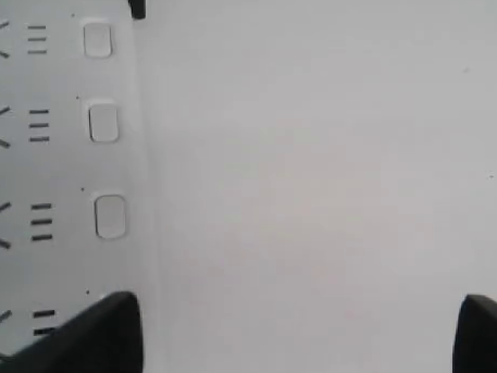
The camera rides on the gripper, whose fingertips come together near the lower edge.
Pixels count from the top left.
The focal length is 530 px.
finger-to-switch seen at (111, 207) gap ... 128 mm
